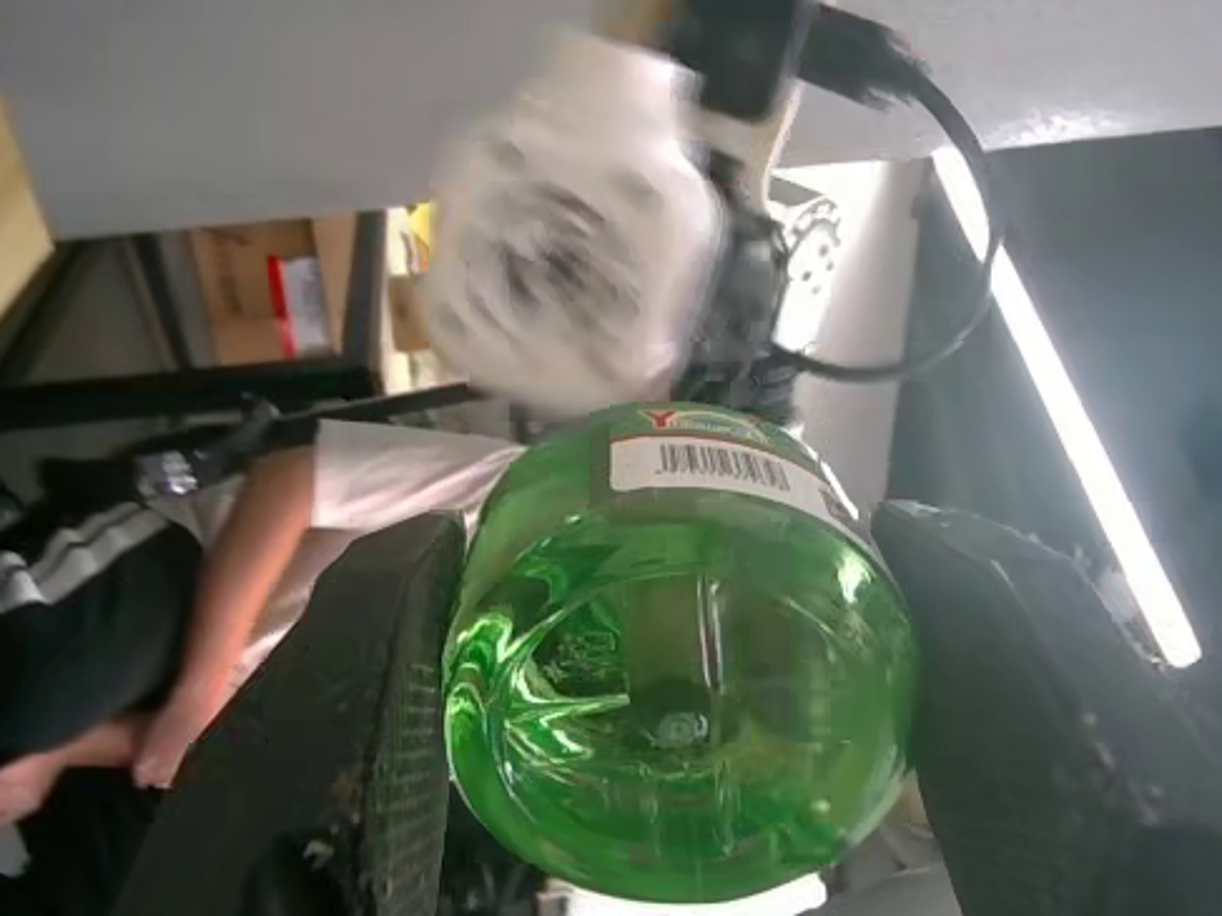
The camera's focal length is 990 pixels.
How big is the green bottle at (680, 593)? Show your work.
True size ≈ 4.8 cm
Opposite edges: (680, 405), (680, 902)
Size in pixels = 902 - 405 = 497 px
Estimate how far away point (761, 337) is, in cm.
22.5
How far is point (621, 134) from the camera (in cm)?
16.2
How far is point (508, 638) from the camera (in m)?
0.09
